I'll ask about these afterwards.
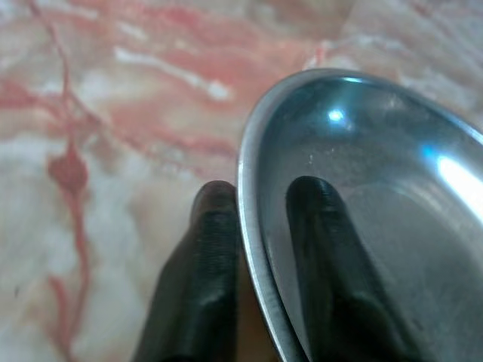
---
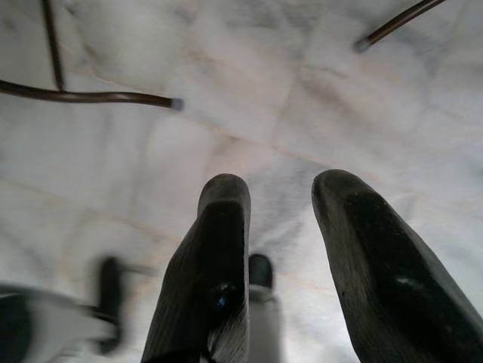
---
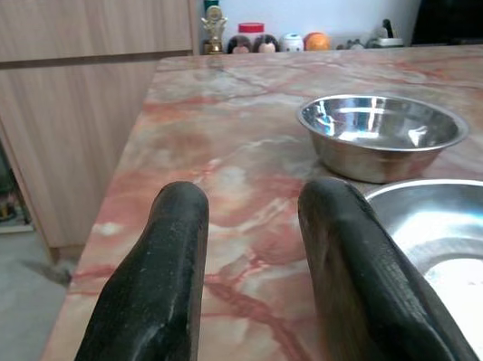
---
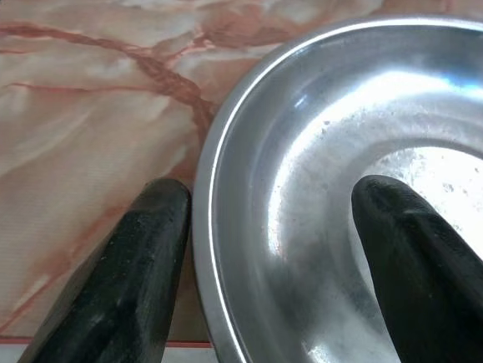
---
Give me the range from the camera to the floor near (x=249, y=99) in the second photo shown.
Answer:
That's 26.6 inches.
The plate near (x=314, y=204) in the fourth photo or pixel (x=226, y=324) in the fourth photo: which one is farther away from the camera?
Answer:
The plate near (x=314, y=204) in the fourth photo.
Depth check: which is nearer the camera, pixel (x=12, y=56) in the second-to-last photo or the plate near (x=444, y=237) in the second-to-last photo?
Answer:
The plate near (x=444, y=237) in the second-to-last photo sits closer.
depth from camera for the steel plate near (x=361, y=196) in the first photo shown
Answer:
Looks like 6.3 inches.
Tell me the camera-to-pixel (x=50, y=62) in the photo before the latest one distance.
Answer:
Somewhere near 36.5 inches.
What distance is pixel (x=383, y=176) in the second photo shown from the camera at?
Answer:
Roughly 24.7 inches from the viewpoint.
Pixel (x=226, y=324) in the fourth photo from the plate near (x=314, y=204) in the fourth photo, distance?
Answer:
Roughly 2.5 inches.
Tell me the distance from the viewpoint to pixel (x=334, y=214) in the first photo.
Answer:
It's roughly 3.1 inches from the lens.
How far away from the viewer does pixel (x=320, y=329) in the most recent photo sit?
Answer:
Pixel (x=320, y=329) in the most recent photo sits about 4.1 inches away.
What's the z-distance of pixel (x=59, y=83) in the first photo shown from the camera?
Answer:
About 6.2 inches from the camera.
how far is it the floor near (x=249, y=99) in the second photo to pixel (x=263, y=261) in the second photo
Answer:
It's about 13.9 inches.
